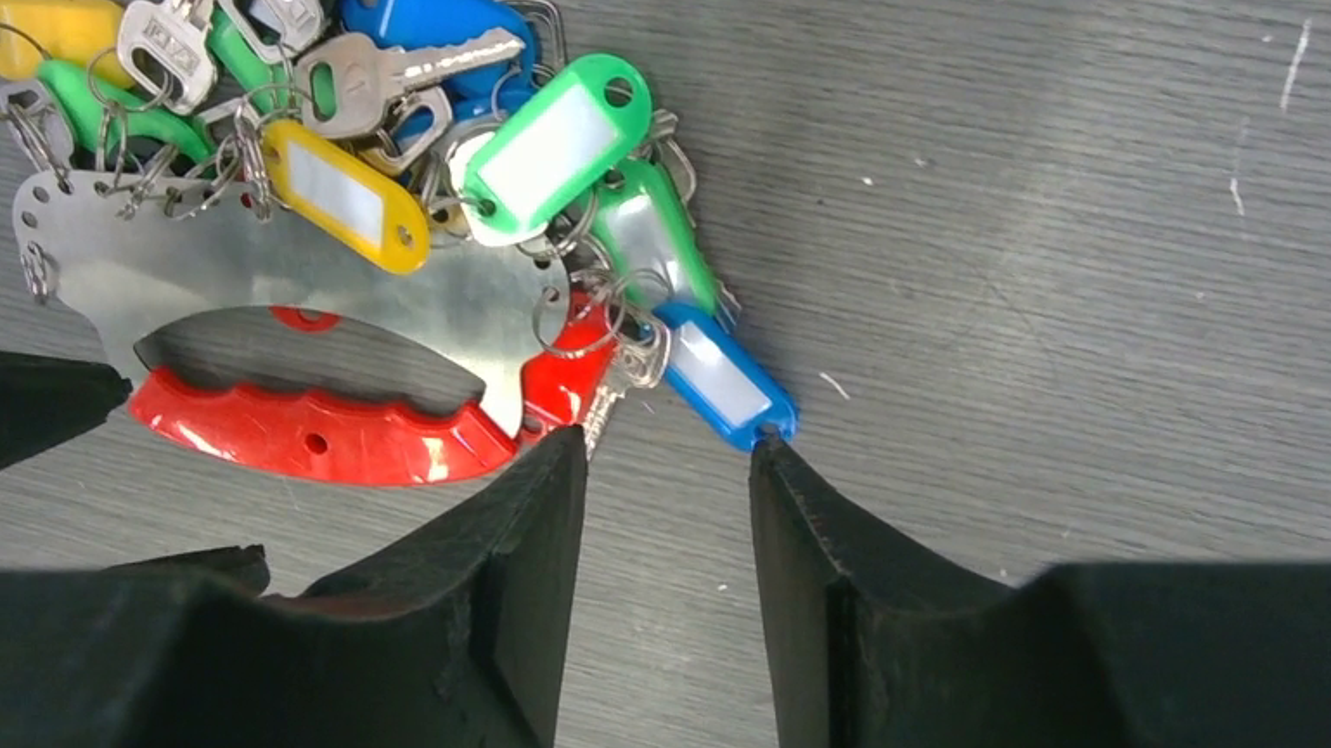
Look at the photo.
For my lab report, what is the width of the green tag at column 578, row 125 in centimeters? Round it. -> 2 cm, roughly.
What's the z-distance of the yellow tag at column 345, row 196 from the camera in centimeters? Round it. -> Roughly 16 cm from the viewpoint.
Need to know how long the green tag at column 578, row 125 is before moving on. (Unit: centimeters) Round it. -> It's 5 cm long.
